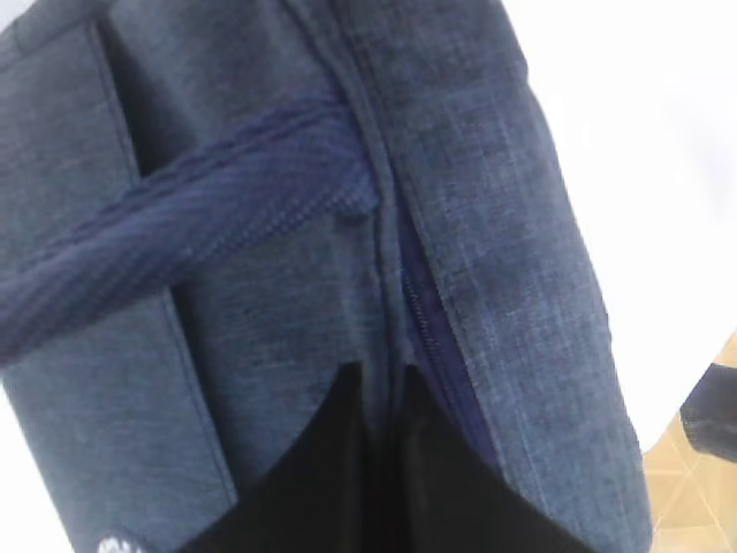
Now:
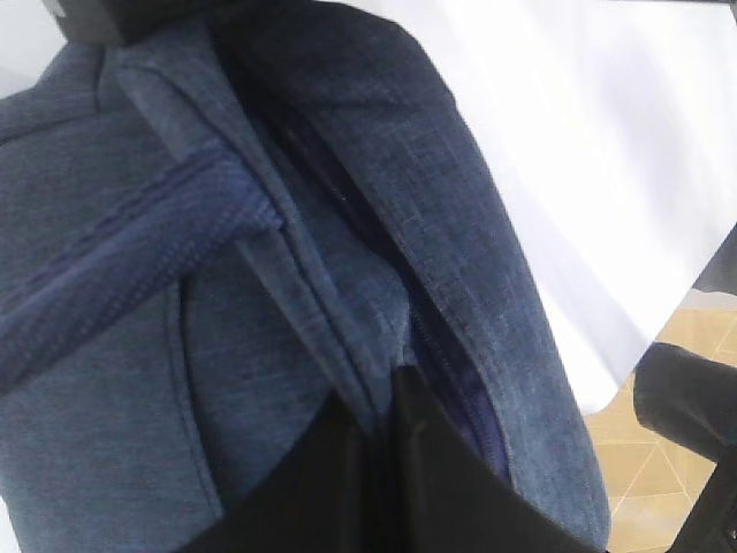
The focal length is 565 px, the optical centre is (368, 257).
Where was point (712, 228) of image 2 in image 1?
out of view
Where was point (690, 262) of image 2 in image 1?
out of view
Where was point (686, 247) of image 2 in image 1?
out of view
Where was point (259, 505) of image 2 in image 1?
on the gripper
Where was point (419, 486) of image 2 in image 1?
on the gripper
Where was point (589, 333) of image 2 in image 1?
[640, 367]
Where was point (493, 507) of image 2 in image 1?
on the gripper
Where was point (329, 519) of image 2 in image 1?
on the gripper
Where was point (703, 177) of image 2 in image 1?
out of view
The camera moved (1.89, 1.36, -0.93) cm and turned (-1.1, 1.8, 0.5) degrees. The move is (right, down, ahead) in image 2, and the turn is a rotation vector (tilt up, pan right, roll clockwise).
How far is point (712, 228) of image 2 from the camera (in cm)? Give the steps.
Match in image 1: out of view, so can't triangulate
Depth by eye ≈ 53.6 cm
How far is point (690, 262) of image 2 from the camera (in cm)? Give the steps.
Match in image 1: out of view, so can't triangulate
Depth by eye ≈ 52.0 cm
